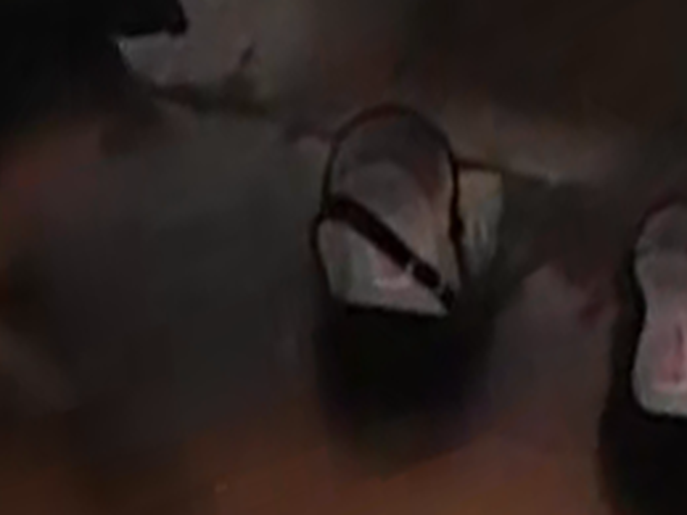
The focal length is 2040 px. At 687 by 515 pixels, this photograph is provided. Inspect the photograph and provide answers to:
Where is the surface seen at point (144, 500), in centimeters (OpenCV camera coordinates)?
(-10.0, 12.2, 102.9)

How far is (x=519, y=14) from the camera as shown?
5.202 feet

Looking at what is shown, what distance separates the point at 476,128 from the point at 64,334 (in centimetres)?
56.8

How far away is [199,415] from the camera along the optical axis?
105.8 cm

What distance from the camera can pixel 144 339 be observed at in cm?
108.4

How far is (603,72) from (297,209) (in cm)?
44.3

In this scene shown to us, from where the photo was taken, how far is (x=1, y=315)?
3.292 ft

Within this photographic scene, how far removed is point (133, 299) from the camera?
108.8 centimetres

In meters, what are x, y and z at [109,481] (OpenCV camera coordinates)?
(-0.116, 0.111, 1.018)

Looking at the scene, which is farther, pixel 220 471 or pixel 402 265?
pixel 402 265

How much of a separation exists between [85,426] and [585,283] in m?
0.364

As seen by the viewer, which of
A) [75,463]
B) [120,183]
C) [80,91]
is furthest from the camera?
[120,183]

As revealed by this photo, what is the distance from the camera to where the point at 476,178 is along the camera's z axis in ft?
4.169

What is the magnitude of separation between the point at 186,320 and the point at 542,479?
0.209 meters

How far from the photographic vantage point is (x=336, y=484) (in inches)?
41.53

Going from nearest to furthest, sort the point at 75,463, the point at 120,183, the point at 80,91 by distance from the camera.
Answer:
the point at 80,91, the point at 75,463, the point at 120,183

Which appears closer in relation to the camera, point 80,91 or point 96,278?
point 80,91

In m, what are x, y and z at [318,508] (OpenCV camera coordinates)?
(-0.013, 0.128, 1.049)

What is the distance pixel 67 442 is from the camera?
100.7 cm

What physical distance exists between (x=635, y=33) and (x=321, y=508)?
0.712 metres

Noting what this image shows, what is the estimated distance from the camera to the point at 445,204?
1.128 metres

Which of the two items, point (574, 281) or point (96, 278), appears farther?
point (574, 281)

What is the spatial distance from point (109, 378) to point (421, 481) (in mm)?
173
